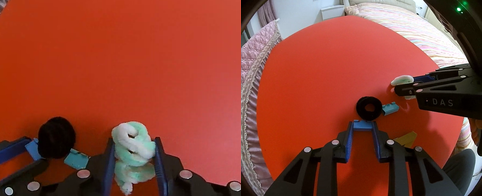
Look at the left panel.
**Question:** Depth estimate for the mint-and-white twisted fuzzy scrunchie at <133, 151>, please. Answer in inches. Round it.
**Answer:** The mint-and-white twisted fuzzy scrunchie at <133, 151> appears at a camera distance of 4 in.

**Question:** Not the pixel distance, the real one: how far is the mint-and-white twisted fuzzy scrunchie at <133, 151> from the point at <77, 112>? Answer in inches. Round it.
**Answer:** The straight-line distance between the mint-and-white twisted fuzzy scrunchie at <133, 151> and the point at <77, 112> is 3 in.

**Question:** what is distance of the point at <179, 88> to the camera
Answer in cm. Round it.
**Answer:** Looking through the camera, the point at <179, 88> is about 14 cm away.

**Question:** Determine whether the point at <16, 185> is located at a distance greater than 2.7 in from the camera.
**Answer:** yes

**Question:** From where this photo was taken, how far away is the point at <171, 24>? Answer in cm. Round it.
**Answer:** The point at <171, 24> sits 16 cm from the camera.

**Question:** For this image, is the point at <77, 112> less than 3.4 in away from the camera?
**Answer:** no

